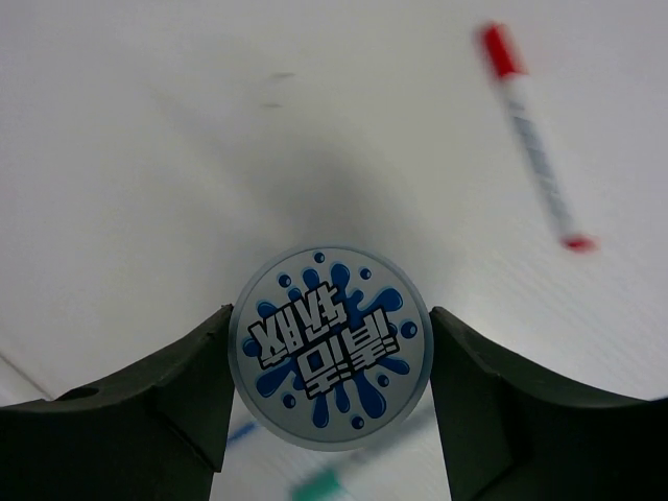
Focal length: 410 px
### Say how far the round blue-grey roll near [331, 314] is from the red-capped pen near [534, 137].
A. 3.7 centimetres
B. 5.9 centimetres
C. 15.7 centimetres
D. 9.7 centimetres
C

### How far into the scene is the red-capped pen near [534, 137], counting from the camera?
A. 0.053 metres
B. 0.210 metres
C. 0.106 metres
B

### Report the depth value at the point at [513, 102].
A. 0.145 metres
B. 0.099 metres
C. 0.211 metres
C

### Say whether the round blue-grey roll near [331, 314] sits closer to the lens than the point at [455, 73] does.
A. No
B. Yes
B

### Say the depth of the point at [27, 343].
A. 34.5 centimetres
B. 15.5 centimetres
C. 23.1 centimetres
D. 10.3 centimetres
C

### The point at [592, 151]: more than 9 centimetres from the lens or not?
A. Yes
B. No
A

